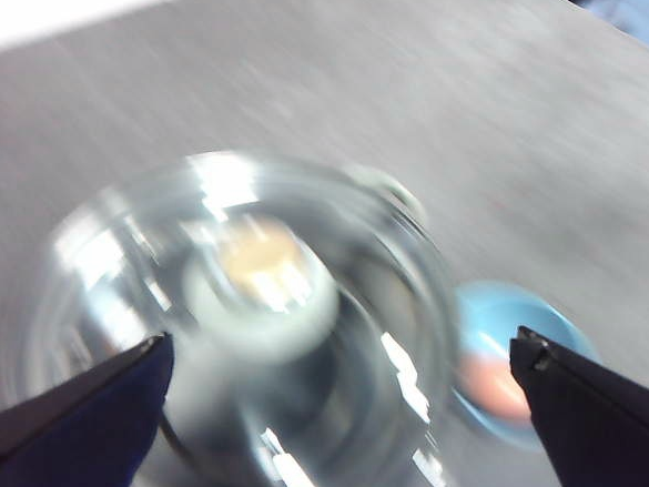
depth from camera for the point at <342, 90>
Answer:
61.8 centimetres
Let me know the depth of the point at <236, 456>.
Answer:
7.0 centimetres
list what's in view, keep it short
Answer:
shiny metal bowl-like object, pale round thing with orange top, light blue cup, orange-red item, gripper fingers
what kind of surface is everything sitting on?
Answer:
It's a plain greyish surface, blurred by motion.
Is the separation between the point at <261, 275> and the camera under 40 centimetres? True or false?
Answer:
true
What's the camera's distance to the point at <624, 354>?
Answer:
44.0 centimetres
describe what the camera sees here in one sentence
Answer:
A blurry close view of a shiny metal bowl-like object with something pale and orange-topped in its middle, next to a small light blue cup with something orange-red in it, with two dark gripper fingers at the edges.
